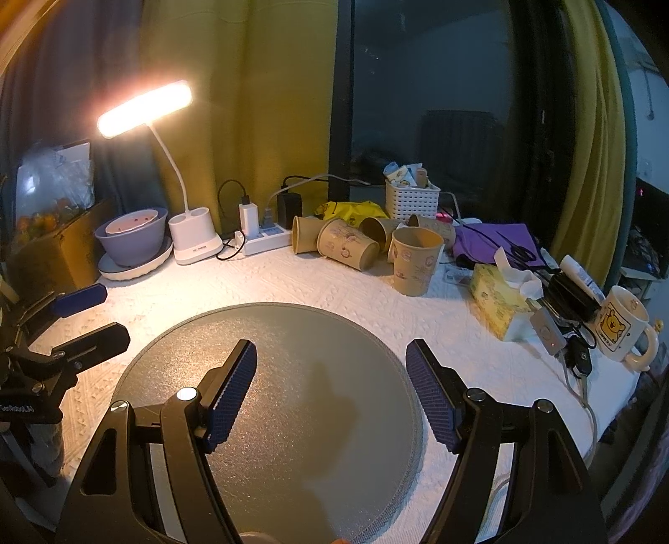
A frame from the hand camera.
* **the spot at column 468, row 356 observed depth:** 10.0 inches.
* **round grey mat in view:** Yes.
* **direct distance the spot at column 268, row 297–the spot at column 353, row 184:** 14.1 inches.
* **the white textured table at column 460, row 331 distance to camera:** 11.5 inches.
